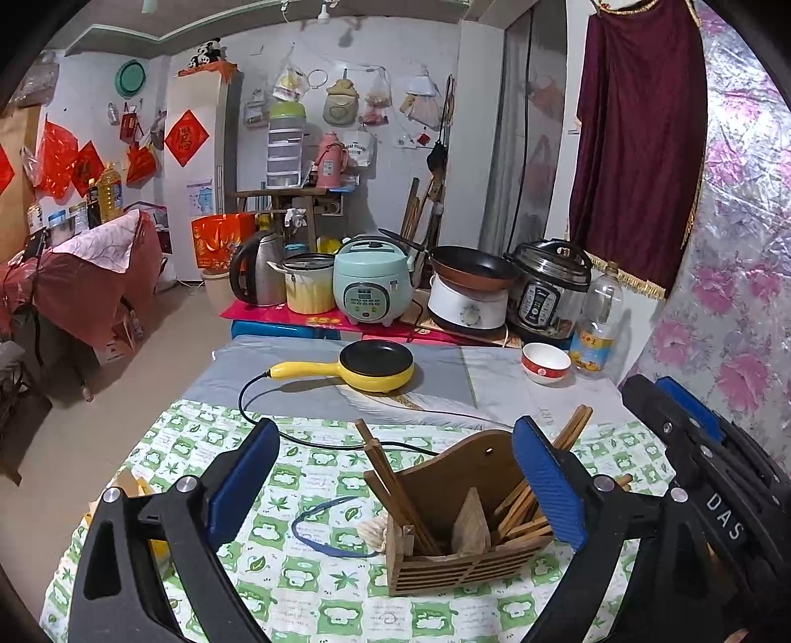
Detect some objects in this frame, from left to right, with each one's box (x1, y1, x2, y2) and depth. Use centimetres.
- stainless steel kettle: [229, 231, 286, 306]; 83.5 cm
- yellow frying pan: [269, 339, 415, 393]; 58.5 cm
- light green rice cooker: [333, 236, 413, 326]; 72.2 cm
- brown wok: [379, 229, 519, 292]; 83.3 cm
- white electric cooker: [428, 274, 508, 335]; 77.2 cm
- black electric pressure cooker: [505, 238, 592, 341]; 74.1 cm
- wooden chopstick: [507, 525, 553, 547]; 19.8 cm
- red and white bowl: [522, 343, 571, 385]; 61.9 cm
- clear plastic bottle: [569, 262, 623, 373]; 61.8 cm

